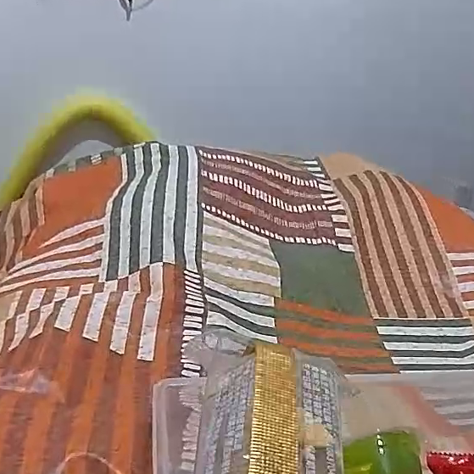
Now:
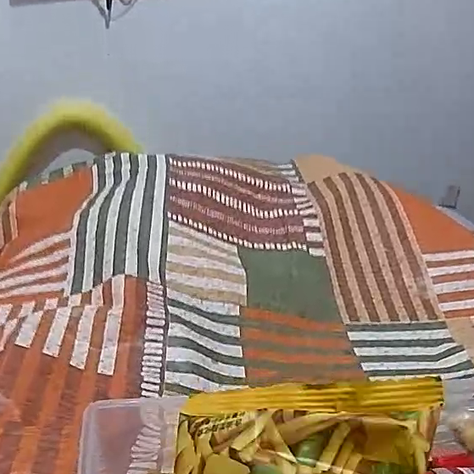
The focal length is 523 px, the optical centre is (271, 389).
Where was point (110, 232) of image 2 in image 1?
[145, 220]
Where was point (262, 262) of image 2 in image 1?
[293, 255]
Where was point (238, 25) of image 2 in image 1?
[258, 21]
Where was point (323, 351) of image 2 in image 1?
[355, 344]
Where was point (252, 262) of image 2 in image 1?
[284, 255]
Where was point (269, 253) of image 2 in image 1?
[299, 247]
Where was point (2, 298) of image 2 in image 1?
[35, 283]
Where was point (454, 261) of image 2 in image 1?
out of view
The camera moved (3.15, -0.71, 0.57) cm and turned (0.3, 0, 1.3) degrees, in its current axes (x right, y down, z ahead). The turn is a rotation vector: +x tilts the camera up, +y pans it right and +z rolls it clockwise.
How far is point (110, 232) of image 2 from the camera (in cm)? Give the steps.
Match in image 1: (145, 220)
Lens distortion: too large to triangulate
Depth ~ 49.0 cm
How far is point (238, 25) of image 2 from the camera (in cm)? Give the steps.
Match in image 1: (258, 21)
Lens distortion: too large to triangulate
Depth ~ 115.7 cm
